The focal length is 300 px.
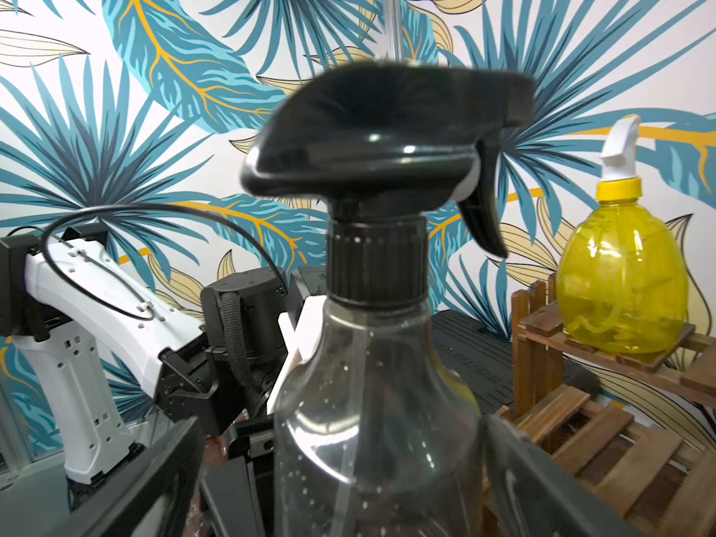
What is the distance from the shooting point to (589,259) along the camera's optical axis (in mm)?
283

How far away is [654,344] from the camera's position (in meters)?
0.273

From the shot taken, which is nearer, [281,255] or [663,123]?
[663,123]

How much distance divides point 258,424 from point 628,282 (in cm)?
30.6

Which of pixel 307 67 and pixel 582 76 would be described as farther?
pixel 307 67

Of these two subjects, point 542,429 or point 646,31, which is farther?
point 646,31

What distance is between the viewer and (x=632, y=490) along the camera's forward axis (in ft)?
0.982

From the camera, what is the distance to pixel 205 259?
70.3 centimetres

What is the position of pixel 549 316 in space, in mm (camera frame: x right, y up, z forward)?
(217, -51, 358)

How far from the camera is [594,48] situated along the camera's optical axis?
1.564 ft

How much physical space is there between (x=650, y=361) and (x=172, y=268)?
79.4cm

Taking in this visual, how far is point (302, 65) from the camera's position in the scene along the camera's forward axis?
72.3cm

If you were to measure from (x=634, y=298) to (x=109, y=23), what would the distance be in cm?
89.6

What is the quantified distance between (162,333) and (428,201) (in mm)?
289

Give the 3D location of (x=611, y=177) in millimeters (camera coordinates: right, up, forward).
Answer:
(222, 75, 278)

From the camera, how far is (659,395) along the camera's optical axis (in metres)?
0.502

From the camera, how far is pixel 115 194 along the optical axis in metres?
0.601
